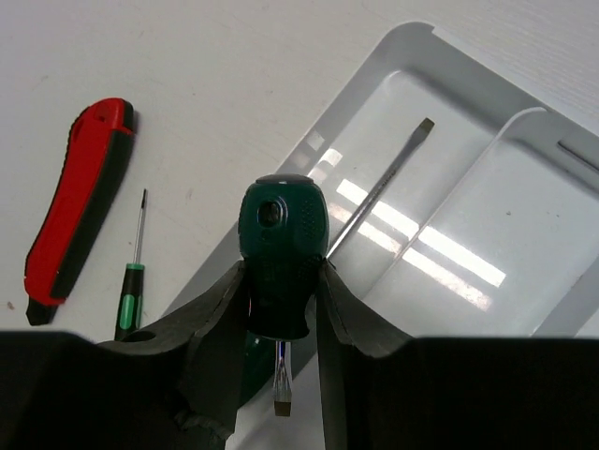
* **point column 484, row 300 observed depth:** 19 cm
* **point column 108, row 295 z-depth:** 24 cm
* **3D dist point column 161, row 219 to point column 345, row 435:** 20 cm
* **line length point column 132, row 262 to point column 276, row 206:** 16 cm
